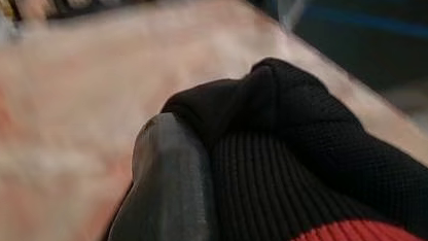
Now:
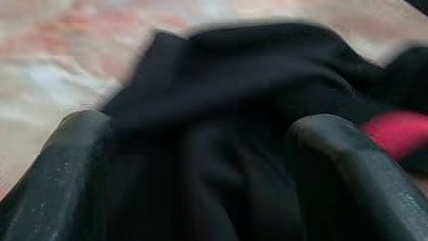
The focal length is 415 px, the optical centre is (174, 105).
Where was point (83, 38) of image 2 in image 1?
out of view
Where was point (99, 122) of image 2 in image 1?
on the gripper
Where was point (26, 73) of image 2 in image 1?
out of view
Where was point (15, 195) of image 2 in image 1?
on the gripper
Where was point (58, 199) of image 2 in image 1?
on the gripper
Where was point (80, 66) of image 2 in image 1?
out of view
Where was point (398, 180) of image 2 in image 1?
on the gripper
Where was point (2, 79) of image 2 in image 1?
out of view
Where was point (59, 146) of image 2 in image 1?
on the gripper
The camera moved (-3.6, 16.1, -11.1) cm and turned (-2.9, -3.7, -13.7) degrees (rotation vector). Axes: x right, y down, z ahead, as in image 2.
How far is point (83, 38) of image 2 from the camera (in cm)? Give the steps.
Same point in image 1: out of view, so can't triangulate
Depth by eye: about 31.5 cm
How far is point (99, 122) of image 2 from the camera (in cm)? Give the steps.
Same point in image 1: it moves with the camera, so can't triangulate
Depth by eye: about 9.2 cm
